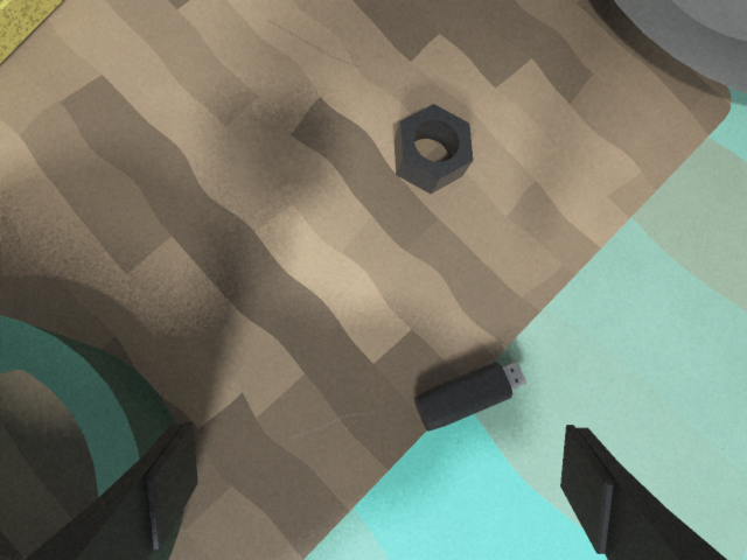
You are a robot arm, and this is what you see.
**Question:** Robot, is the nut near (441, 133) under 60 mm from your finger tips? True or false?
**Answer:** False.

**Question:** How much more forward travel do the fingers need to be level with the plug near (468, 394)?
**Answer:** ~54 mm.

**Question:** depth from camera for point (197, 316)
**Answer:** ~179 mm.

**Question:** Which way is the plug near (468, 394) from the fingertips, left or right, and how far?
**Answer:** Right by 29 mm.

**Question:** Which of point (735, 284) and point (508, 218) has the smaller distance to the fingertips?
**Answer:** Point (508, 218).

